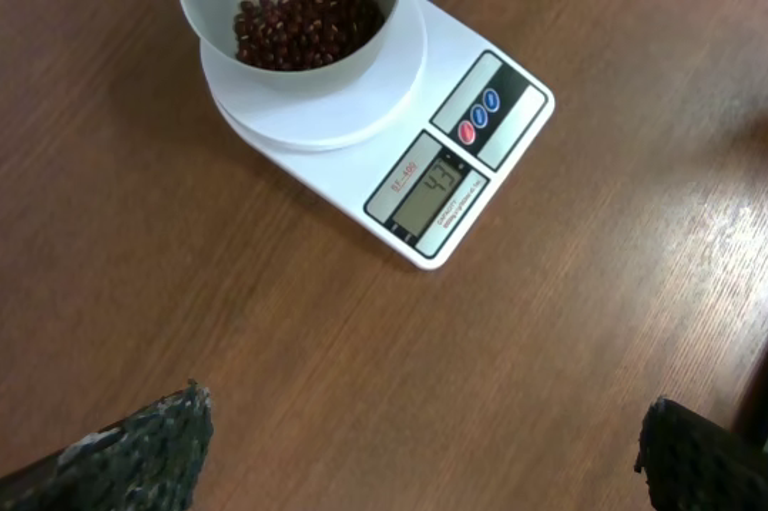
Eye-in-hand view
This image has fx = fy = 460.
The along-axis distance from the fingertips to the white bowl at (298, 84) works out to 19.6 cm.
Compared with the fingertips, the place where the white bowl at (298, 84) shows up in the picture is higher.
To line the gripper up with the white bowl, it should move 7.3 cm to the left and 4.6 cm up.
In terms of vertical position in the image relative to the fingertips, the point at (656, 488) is further down.
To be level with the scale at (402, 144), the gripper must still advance 23.0 cm.
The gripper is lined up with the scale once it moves 2.0 cm to the left and 0.6 cm up.
